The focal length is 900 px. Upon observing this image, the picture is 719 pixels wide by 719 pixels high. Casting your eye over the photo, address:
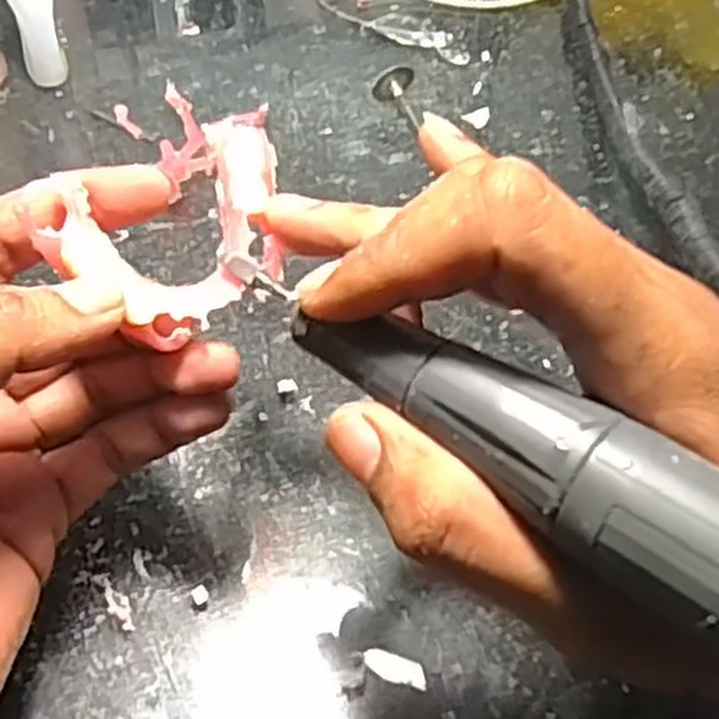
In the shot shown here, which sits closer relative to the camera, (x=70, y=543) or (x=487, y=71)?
(x=70, y=543)

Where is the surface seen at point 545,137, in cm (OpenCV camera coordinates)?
(8.2, -9.8, 39.6)

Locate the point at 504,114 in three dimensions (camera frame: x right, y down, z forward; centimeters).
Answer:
(6.6, -11.1, 40.6)

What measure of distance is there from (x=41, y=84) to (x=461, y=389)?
0.32 m

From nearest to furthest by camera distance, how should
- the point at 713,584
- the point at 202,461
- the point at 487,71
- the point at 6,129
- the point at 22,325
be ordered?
the point at 713,584
the point at 22,325
the point at 202,461
the point at 6,129
the point at 487,71

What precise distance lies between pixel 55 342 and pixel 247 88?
25.4cm

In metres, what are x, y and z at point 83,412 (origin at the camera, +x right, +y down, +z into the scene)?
(-0.072, 0.014, 0.234)

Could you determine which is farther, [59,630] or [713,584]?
[59,630]

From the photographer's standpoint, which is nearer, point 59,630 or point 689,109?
point 59,630

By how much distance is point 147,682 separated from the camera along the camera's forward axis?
9.58 inches

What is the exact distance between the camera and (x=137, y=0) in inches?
18.00

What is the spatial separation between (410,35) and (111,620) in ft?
1.01

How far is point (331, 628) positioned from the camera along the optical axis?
0.838 feet

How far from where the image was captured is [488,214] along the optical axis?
0.516ft

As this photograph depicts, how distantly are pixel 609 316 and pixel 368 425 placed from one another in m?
0.05

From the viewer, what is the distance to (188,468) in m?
0.28

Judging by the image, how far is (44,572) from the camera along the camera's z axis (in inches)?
8.90

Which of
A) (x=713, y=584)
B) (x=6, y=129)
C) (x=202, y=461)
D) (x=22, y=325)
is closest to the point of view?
(x=713, y=584)

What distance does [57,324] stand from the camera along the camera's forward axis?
0.19 m

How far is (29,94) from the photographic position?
1.325 ft

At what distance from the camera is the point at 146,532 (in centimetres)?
26.9

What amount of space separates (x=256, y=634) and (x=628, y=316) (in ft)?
0.48

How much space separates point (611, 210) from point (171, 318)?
0.729 feet
